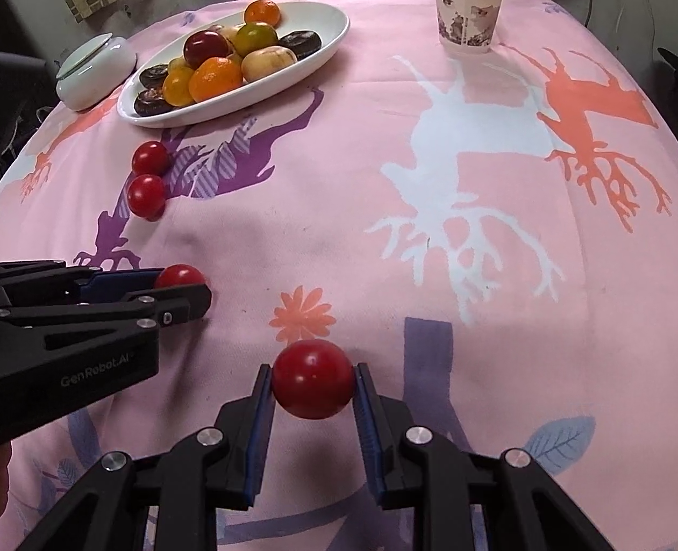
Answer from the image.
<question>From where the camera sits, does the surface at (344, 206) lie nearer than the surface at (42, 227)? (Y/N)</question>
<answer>Y</answer>
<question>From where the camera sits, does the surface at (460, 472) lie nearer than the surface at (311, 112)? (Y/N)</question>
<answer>Y</answer>
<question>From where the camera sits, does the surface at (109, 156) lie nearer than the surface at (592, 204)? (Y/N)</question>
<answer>N</answer>
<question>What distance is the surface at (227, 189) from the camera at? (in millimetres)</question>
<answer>208</answer>
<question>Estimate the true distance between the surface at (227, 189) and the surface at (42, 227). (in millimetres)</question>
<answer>234</answer>
